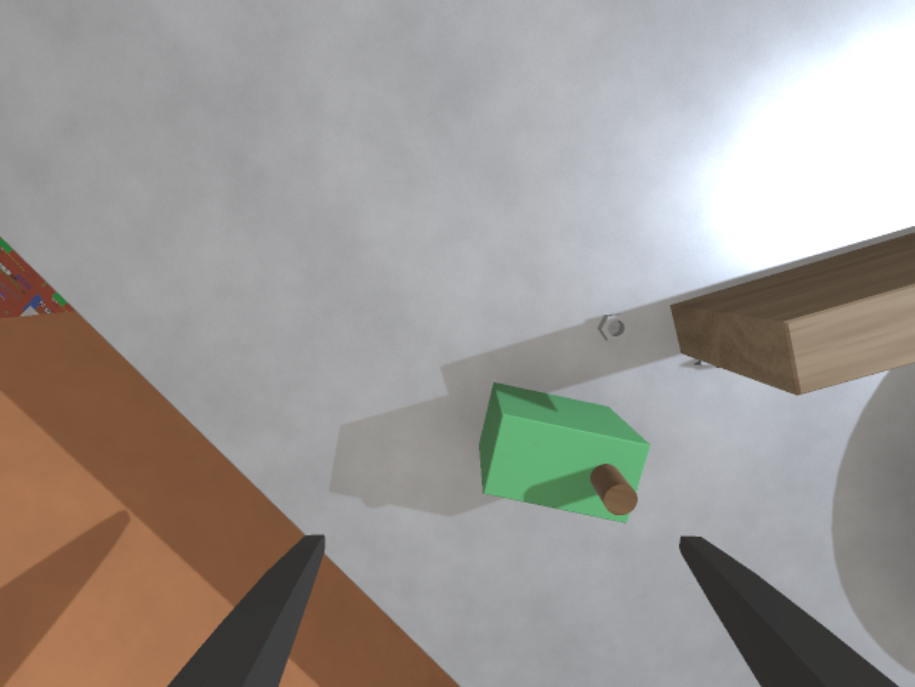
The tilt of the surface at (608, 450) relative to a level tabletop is 0 degrees.
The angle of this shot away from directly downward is 9 degrees.
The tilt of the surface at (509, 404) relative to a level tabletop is 90 degrees.
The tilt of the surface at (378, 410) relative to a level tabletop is 0 degrees.
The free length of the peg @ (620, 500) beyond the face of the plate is 2 cm.
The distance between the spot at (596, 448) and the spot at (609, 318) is 7 cm.
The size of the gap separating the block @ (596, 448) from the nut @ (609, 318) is 3 cm.
